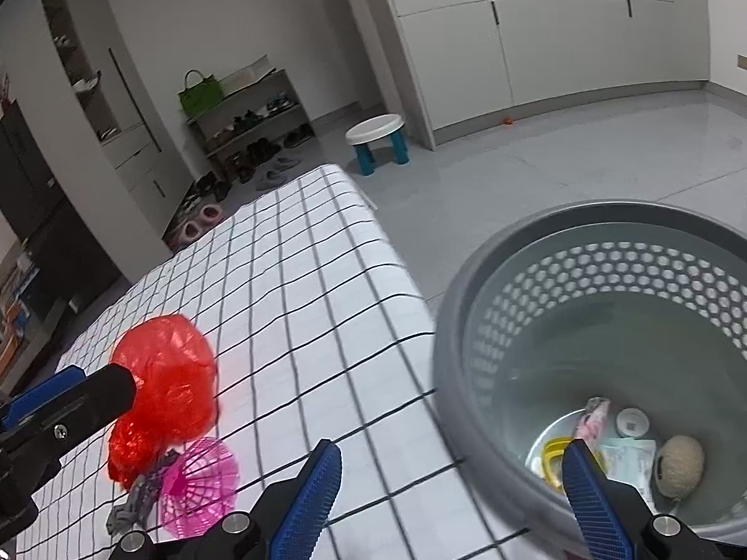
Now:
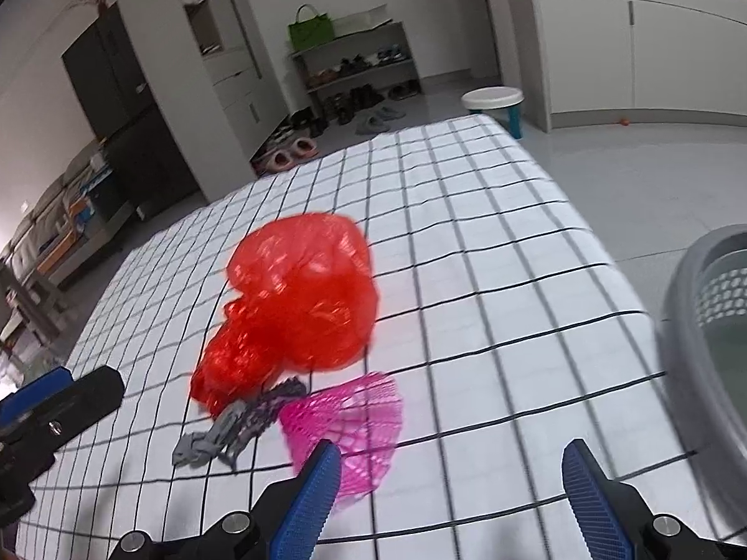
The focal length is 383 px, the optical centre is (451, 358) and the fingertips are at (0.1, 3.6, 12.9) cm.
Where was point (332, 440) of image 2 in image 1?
[200, 494]
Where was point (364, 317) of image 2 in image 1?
[202, 394]
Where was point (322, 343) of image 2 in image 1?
[181, 419]
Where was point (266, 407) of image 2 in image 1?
[156, 477]
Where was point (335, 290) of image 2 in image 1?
[177, 377]
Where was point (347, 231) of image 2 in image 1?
[177, 328]
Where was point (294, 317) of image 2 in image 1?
[156, 404]
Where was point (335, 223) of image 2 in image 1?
[167, 324]
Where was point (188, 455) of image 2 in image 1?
[115, 524]
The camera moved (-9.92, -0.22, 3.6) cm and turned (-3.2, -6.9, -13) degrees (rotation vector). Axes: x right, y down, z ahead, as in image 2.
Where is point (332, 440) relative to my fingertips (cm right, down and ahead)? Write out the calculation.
Match in image 1: (200, 494)
Lens distortion: too large to triangulate
Depth by eye ≈ 20.2 cm
Right of the camera ≈ -6.6 cm
Down from the camera ≈ 4.5 cm
Offset = (right, down, depth) − fingertips = (-6.6, 4.5, 20.2) − (0.1, 3.6, 12.9) = (-6.7, 0.9, 7.3) cm
Between the fingers? no
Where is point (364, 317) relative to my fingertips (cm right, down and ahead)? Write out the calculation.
Match in image 1: (202, 394)
Lens distortion: too large to triangulate
Depth by eye ≈ 21.5 cm
Right of the camera ≈ -5.0 cm
Down from the camera ≈ -2.4 cm
Offset = (right, down, depth) − fingertips = (-5.0, -2.4, 21.5) − (0.1, 3.6, 12.9) = (-5.1, -6.0, 8.6) cm
Between the fingers? no
